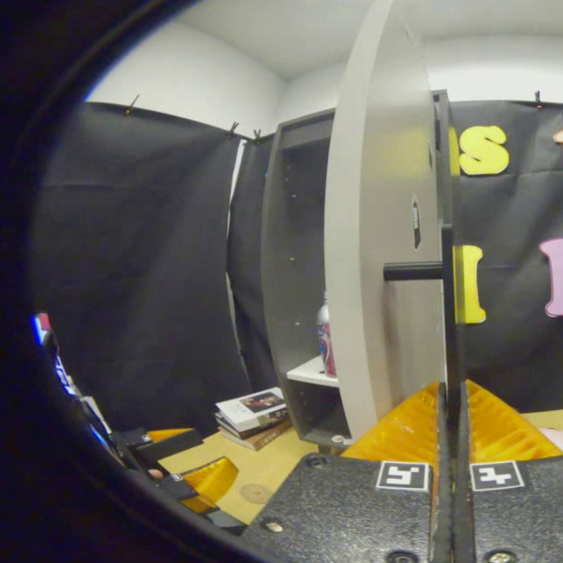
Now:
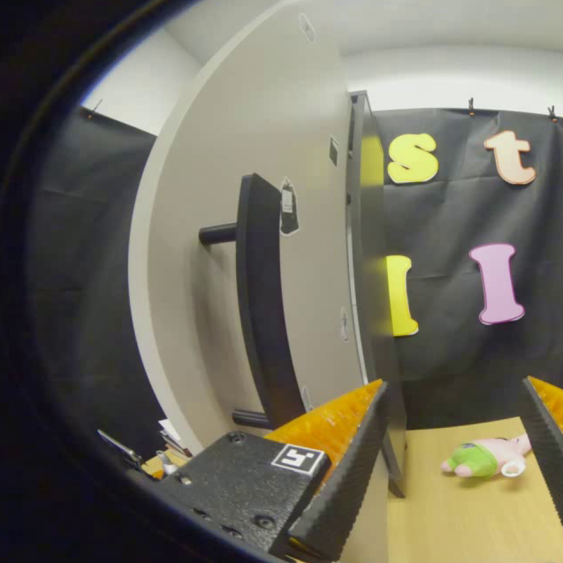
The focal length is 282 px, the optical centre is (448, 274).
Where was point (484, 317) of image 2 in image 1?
[550, 310]
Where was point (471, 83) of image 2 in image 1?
[538, 75]
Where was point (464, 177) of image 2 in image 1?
[534, 170]
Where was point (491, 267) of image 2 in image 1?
[560, 261]
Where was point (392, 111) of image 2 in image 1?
[462, 103]
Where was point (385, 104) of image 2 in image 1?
[454, 95]
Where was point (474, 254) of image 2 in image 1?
[543, 247]
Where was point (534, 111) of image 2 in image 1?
out of view
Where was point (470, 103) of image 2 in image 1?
[537, 96]
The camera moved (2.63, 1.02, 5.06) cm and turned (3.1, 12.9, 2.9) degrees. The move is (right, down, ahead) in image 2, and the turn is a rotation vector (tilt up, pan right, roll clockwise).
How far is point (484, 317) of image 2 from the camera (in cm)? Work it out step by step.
Match in image 1: (550, 310)
Lens distortion: too large to triangulate
Estimated depth ~ 96.7 cm
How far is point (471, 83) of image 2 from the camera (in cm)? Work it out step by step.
Match in image 1: (538, 75)
Lens distortion: too large to triangulate
Estimated depth ~ 108.4 cm
